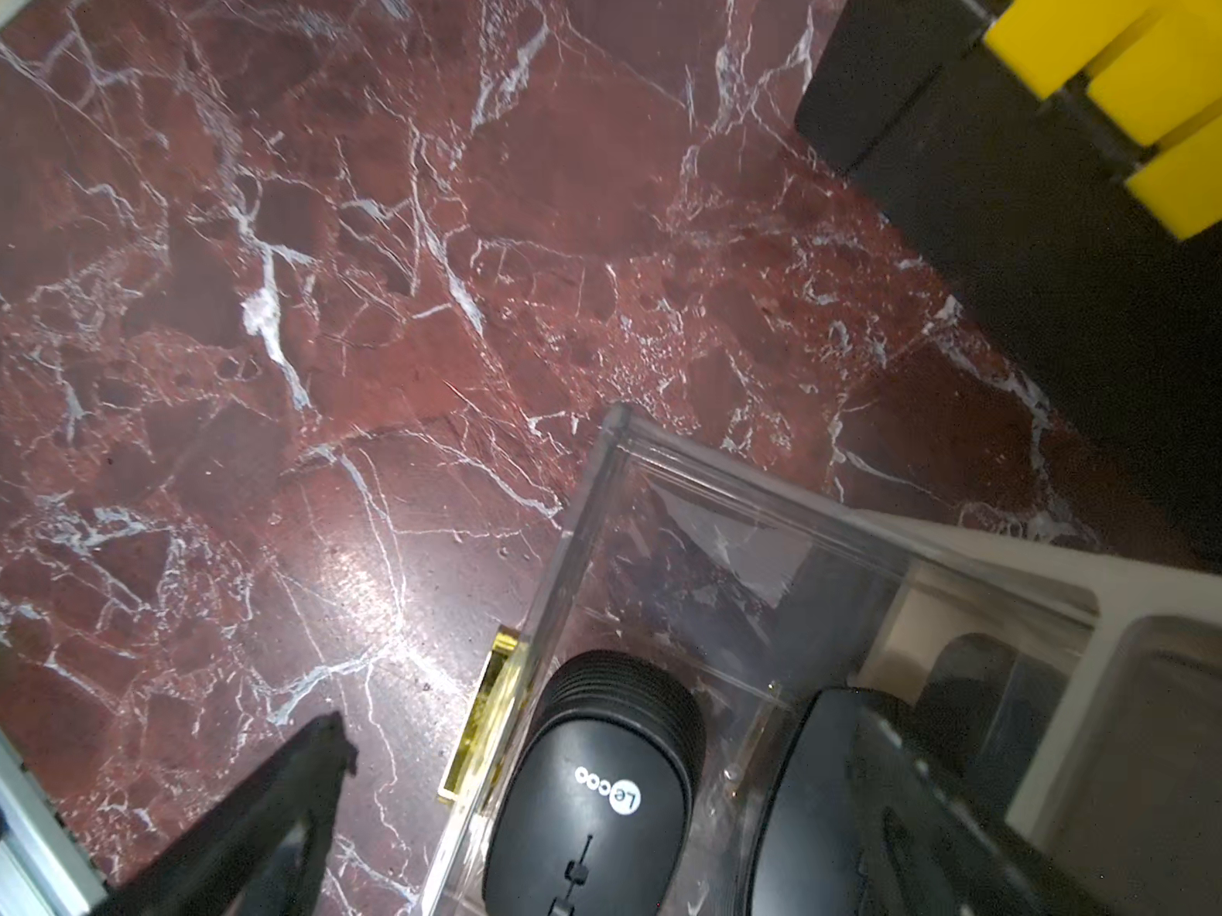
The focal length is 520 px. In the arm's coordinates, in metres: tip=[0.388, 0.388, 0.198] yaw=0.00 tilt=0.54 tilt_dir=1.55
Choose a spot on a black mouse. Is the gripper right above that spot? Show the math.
Black mouse: pixel (600, 798)
Spot straight below the gripper: (593, 575)
Gap right in the picture ~ 0.002 m
Gap up in the picture ~ -0.051 m
Picture right, in the arm's axes = (cos(yaw), sin(yaw)) = (cos(0.00), sin(0.00)) = (1.000, 0.000)
Picture up, in the arm's axes = (-sin(yaw), cos(yaw)) = (0.000, 1.000)
Move = gap right * picture right + gap up * picture up = 0.002 * (1.000, 0.000) + (-0.051) * (0.000, 1.000) = (0.002, -0.051) m
Goal = tip + move = (0.388, 0.388) + (0.002, -0.051) = (0.390, 0.337) m
Length of the move = sqrt(0.002**2 + (-0.051)**2) = 0.051 m
Lined up (within 0.02 m)? 0.051 >= 0.02, so no
